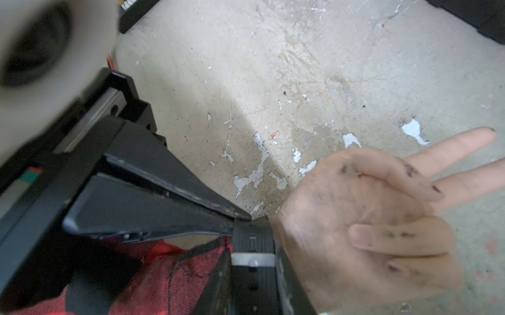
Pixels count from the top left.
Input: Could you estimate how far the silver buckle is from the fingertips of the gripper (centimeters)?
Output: 1.0 cm.
